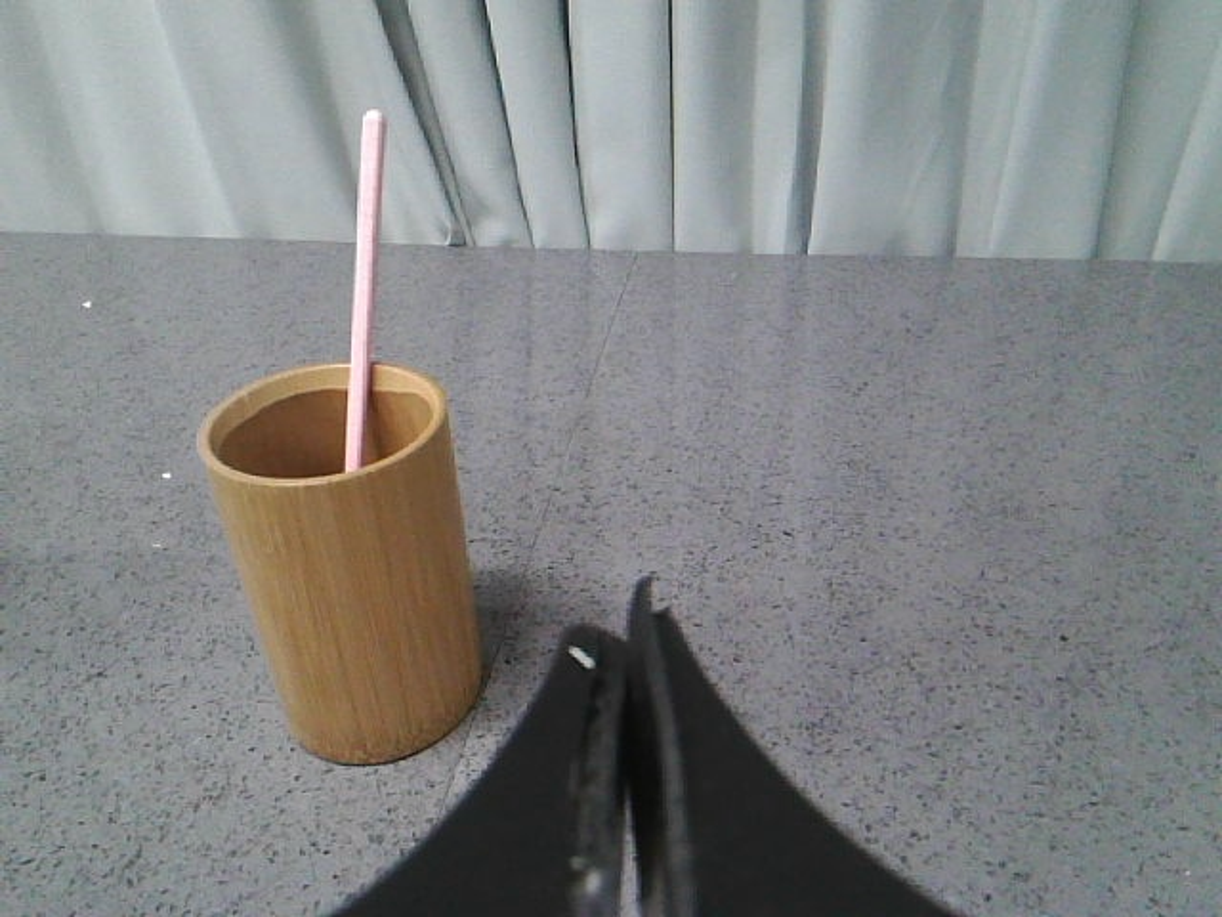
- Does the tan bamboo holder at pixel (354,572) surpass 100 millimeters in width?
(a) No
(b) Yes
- a
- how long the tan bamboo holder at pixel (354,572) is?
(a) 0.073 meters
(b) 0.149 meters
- b
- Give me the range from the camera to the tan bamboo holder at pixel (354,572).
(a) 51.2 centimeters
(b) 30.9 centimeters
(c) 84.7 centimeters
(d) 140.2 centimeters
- b
